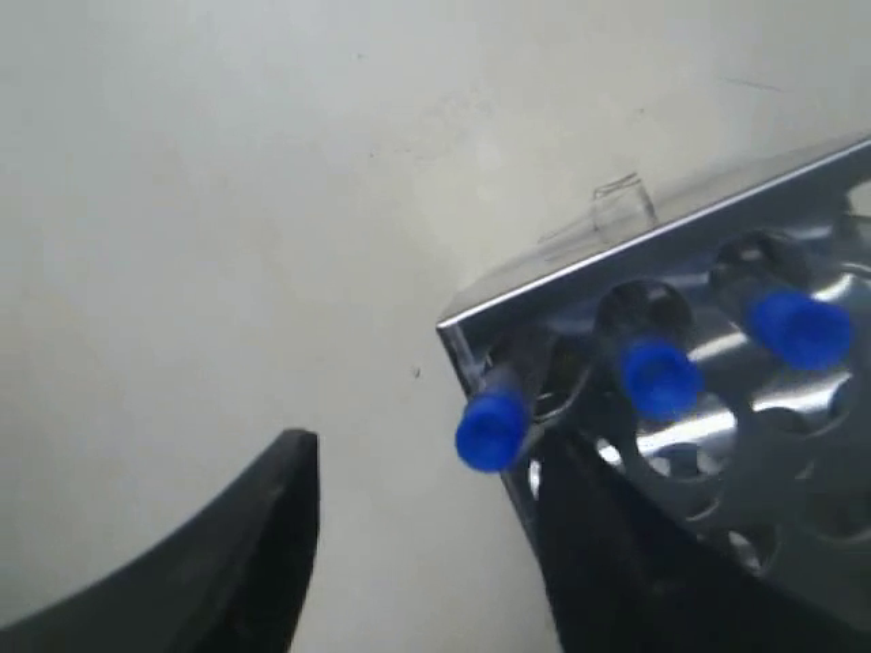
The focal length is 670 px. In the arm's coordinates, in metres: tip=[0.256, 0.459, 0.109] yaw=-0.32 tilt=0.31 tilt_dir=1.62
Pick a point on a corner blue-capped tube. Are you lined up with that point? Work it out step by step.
Corner blue-capped tube: at (490, 429)
Where the gripper would land: (463, 369)
Error right in the image ≈ 0.010 m
Error up in the image ≈ 0.012 m (measured in the arm's xy plane; from this camera angle, the point appears below the landing spot)
Image right, in the arm's axes = (cos(yaw), sin(yaw)) = (cos(-0.32), sin(-0.32)) = (0.949, -0.315)
Image up, in the arm's axes = (-sin(yaw), cos(yaw)) = (0.315, 0.949)
Move = error right × image right + error up × image up = 0.010 × (0.949, -0.315) + 0.012 × (0.315, 0.949) = (0.013, 0.008) m
New position = tip + move = (0.256, 0.459) + (0.013, 0.008) = (0.269, 0.467) m
Distance to move = √(0.013² + 0.008²) = 0.015 m
Lined up (within 0.02 m)? 0.015 < 0.02, so yes
